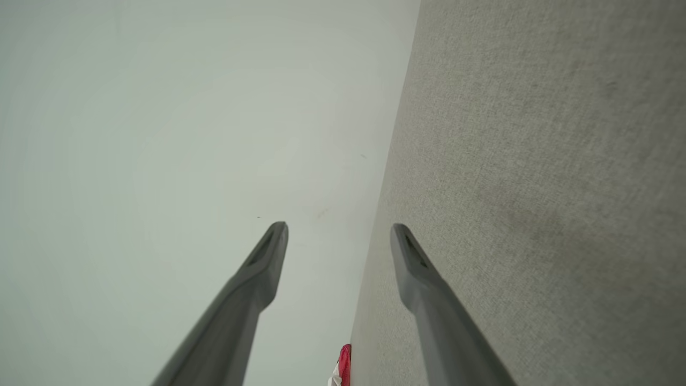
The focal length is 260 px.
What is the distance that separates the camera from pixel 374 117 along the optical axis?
1.838ft

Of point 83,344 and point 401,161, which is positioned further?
point 83,344

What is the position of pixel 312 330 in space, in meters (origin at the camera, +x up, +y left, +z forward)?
(-0.447, 0.094, 0.858)

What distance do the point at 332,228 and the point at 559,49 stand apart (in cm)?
59.8

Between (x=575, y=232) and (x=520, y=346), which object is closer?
(x=575, y=232)

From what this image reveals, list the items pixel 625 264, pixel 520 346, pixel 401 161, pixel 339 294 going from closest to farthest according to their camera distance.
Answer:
pixel 625 264, pixel 520 346, pixel 401 161, pixel 339 294

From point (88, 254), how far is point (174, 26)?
0.620 meters

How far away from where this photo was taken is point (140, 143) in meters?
0.550

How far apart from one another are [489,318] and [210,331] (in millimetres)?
150

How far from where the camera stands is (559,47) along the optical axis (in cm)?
11.6

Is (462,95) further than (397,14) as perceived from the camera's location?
No

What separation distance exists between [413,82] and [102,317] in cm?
105.0

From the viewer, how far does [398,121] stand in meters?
0.359

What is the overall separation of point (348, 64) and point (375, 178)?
254 mm

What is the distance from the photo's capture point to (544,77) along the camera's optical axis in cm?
12.4

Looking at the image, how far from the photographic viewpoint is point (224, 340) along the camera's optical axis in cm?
6.2

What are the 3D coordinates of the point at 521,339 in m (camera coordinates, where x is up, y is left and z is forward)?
(-0.072, -0.089, 0.127)

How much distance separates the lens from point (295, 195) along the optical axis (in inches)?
24.84

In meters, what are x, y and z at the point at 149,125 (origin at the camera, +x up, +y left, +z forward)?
(0.141, 0.396, 0.536)

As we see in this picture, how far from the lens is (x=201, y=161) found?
577mm

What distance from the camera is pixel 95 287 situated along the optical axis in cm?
71.2

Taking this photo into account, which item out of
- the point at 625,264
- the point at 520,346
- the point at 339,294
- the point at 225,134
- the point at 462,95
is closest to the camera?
the point at 625,264

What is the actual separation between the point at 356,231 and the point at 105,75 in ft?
2.057
